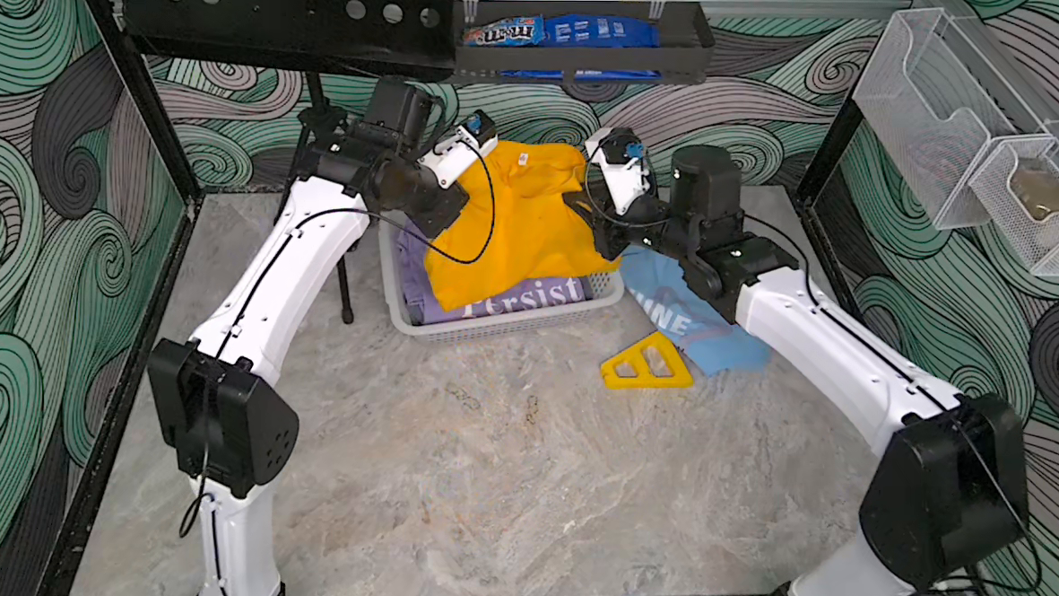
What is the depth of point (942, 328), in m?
0.939
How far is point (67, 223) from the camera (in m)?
0.906
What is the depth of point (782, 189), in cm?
125.5
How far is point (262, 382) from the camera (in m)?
0.493
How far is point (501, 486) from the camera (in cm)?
88.6
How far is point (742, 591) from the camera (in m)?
0.804
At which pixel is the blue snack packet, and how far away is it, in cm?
(576, 30), 94.4 cm
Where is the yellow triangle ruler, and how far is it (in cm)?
(654, 362), 99.8 cm
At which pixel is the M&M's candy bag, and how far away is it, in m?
(507, 32), 0.932 m
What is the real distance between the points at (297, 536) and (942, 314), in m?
0.949
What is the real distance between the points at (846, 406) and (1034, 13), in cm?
61.2
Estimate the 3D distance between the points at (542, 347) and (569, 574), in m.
0.324
